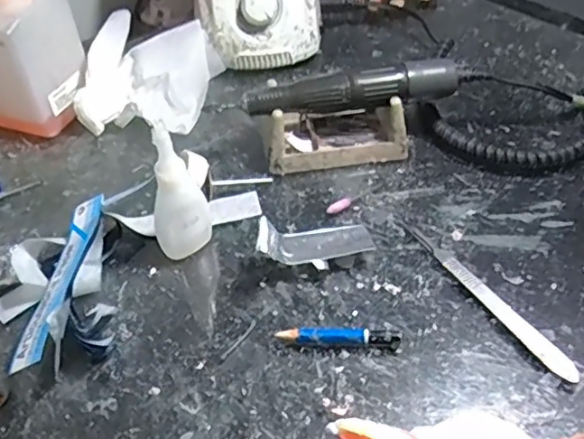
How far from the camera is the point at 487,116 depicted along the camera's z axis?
1.505 feet

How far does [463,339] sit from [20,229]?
0.927ft

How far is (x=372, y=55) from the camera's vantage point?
0.54m

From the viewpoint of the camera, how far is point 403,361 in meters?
0.30

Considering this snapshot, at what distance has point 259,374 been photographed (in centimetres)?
30.3

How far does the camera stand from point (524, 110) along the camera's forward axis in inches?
18.16

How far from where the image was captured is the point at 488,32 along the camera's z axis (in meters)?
0.56

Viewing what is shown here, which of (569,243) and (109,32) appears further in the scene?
(109,32)

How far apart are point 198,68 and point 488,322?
1.007 ft

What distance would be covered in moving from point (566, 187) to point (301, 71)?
24.0cm

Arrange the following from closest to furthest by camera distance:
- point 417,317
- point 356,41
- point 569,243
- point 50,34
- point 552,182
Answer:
1. point 417,317
2. point 569,243
3. point 552,182
4. point 50,34
5. point 356,41

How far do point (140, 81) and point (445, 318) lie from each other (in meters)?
0.30

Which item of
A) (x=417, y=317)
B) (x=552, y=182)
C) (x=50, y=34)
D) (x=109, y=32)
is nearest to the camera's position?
(x=417, y=317)

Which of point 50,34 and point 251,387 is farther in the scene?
point 50,34

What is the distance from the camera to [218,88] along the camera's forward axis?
0.51m

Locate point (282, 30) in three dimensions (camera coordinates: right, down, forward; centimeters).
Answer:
(-0.7, -15.7, 50.1)

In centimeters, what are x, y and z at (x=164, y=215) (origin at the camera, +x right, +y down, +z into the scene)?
(-7.2, -0.2, 34.0)

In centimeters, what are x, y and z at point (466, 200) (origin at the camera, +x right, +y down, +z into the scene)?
(11.4, -1.2, 39.2)

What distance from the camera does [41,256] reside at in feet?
1.21

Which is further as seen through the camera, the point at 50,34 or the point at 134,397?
the point at 50,34

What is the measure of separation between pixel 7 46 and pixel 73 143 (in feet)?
0.28

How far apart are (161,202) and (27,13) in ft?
0.61

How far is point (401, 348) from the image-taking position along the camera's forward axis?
1.016 feet
